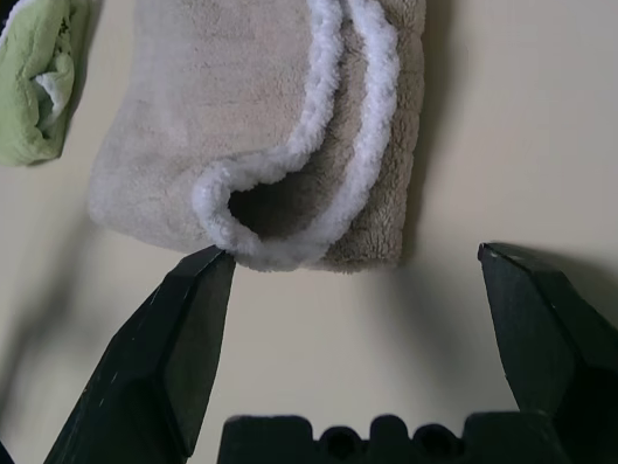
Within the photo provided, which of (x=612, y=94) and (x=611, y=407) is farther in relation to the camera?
(x=612, y=94)

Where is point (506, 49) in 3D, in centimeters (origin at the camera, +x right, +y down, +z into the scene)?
(6.1, -5.7, 14.1)

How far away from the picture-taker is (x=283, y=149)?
0.460 ft

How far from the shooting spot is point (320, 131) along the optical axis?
5.51 inches

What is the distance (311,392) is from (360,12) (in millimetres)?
127

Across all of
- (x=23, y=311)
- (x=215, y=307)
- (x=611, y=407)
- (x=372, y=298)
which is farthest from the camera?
(x=23, y=311)

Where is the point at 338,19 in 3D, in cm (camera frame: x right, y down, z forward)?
(0.9, -6.2, 13.4)

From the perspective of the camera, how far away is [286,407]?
0.571 ft

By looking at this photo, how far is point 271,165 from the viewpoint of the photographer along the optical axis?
0.135m

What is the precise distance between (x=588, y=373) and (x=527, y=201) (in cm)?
6.3

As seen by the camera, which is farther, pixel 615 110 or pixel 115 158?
pixel 115 158

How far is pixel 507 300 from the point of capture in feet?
0.352

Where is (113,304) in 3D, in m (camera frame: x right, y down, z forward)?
(-0.121, 0.045, 0.287)

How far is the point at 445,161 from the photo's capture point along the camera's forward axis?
0.148 metres

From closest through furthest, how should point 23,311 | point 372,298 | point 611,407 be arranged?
point 611,407 < point 372,298 < point 23,311

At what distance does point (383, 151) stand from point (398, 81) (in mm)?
22

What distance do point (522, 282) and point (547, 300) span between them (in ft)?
0.033

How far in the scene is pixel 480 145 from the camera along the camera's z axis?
141 millimetres

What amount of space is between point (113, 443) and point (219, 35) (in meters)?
0.141

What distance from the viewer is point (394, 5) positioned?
0.459ft

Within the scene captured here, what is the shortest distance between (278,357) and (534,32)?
14.2 centimetres

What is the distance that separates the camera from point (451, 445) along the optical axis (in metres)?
0.066

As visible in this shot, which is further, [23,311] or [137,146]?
[23,311]
